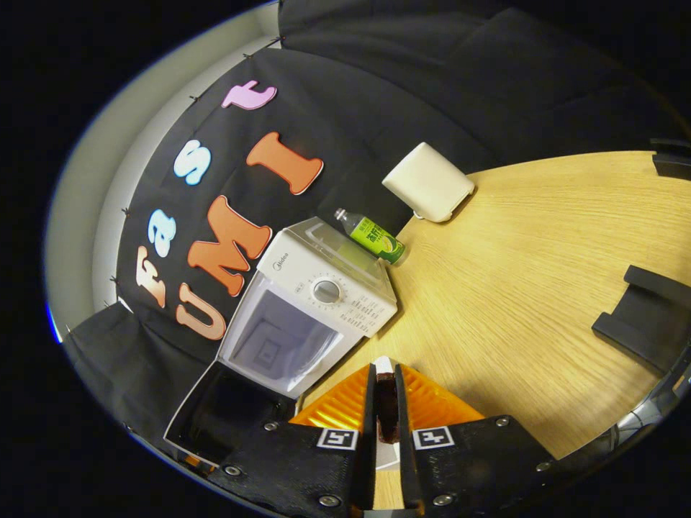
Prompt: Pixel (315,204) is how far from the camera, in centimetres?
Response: approx. 77.7 cm

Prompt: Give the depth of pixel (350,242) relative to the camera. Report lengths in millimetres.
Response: approx. 572 mm

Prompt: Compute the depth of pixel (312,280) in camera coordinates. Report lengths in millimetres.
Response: approx. 345 mm

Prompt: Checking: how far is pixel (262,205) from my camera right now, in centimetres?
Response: approx. 79.0 cm

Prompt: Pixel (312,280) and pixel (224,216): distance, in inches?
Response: approx. 26.4 in

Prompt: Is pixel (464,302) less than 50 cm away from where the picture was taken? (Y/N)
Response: Y

